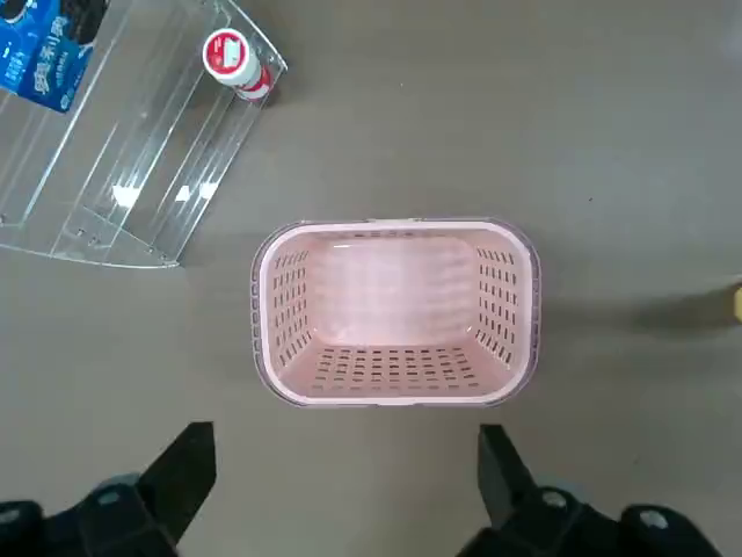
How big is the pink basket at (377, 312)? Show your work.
Physical size ~ 29.7 cm
Edge pixels: (253, 313), (539, 313)
Size in pixels = 539 - 253 = 286 px
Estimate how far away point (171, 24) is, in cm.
58.9
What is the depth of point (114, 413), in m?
0.675
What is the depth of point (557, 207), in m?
0.621
